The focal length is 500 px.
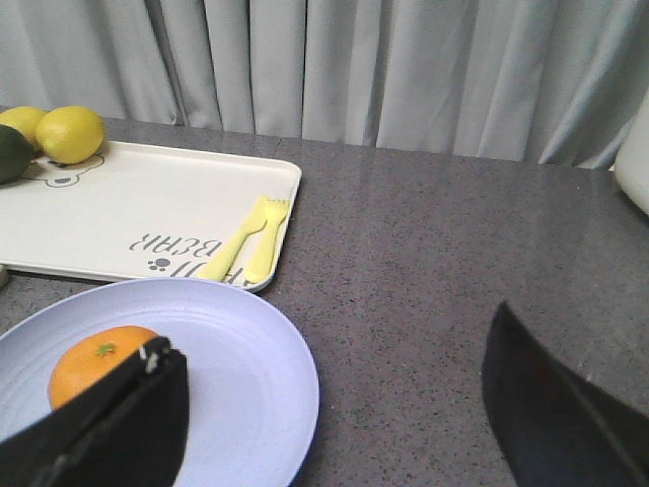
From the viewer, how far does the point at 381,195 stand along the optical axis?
61.3 cm

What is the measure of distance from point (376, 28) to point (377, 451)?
52.1 centimetres

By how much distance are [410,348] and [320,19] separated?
0.45m

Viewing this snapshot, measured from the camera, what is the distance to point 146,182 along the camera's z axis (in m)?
0.59

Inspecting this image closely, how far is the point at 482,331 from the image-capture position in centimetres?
42.5

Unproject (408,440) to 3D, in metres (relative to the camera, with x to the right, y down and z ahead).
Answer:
(0.057, 0.138, 0.332)

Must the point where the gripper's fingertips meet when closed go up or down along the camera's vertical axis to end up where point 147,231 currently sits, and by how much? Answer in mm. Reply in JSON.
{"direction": "up", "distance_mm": 32}

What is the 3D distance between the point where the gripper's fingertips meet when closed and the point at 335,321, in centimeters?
30.8

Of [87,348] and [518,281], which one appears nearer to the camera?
[87,348]

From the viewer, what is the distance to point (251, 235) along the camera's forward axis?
1.673ft

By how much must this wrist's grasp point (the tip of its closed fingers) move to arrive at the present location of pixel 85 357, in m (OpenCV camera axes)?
(-0.141, 0.042, 0.179)

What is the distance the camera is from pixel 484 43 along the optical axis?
0.65 meters

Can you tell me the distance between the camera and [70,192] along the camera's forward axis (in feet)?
1.83

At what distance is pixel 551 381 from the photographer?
3.42 inches

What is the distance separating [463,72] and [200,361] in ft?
1.69

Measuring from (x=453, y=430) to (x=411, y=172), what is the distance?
39.5cm

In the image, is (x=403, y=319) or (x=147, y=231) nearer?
(x=403, y=319)

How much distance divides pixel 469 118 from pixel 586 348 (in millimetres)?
386

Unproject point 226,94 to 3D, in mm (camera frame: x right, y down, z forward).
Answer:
(-137, -198, 726)

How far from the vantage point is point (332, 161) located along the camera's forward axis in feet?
2.24

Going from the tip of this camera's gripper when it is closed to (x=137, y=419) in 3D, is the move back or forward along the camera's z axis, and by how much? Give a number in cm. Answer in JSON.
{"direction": "back", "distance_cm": 2.6}

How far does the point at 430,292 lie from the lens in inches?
18.21

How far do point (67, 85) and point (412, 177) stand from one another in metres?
0.53

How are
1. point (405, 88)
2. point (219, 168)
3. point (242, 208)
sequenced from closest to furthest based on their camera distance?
point (242, 208)
point (219, 168)
point (405, 88)

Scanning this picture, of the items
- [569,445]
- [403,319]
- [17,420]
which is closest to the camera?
[569,445]

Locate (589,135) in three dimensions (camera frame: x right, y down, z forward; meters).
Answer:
(0.379, -0.136, 0.712)

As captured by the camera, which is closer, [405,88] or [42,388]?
[42,388]
